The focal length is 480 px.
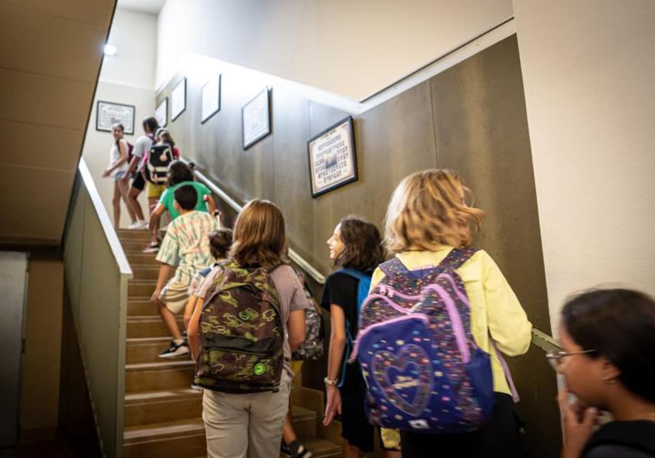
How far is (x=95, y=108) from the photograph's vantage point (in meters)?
8.70

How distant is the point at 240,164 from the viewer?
5.88m

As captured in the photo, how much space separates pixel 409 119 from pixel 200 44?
5094 mm

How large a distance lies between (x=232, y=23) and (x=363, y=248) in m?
4.69

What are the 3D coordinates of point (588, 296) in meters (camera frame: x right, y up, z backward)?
(0.50, -0.13, -0.92)

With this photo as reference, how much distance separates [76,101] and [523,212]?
354cm

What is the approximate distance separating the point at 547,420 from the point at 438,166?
1501 mm

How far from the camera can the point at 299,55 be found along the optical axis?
4.49m

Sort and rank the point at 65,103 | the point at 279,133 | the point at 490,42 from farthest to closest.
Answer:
the point at 279,133 > the point at 65,103 > the point at 490,42

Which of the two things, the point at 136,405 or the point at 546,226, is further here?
the point at 136,405

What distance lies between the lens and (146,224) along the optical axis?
6.61 metres

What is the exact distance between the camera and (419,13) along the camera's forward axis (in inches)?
121

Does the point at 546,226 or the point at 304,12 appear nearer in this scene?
the point at 546,226

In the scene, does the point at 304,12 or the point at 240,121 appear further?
the point at 240,121

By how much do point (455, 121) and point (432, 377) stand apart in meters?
2.02

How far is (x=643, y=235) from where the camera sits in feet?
5.19

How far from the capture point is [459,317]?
3.89ft

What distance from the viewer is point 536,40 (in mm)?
1946

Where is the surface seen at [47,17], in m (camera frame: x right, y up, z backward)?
(-1.93, 1.46, -3.32)

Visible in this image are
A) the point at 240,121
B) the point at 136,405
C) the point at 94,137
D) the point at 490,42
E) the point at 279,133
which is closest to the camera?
the point at 490,42

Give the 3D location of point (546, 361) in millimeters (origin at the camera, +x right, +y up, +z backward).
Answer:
(1026, -621, -2266)

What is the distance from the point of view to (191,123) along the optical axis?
7699 mm

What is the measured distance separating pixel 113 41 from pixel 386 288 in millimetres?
9812
